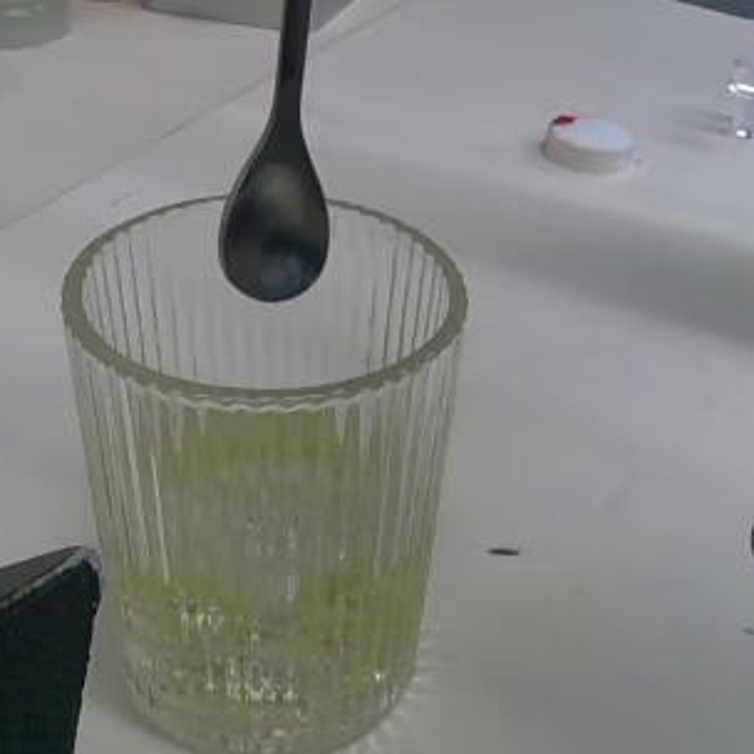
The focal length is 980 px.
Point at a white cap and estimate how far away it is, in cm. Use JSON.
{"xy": [579, 142], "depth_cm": 41.7}
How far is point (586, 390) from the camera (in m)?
0.303
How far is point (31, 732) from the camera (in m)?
0.081
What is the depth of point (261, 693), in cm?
19.2
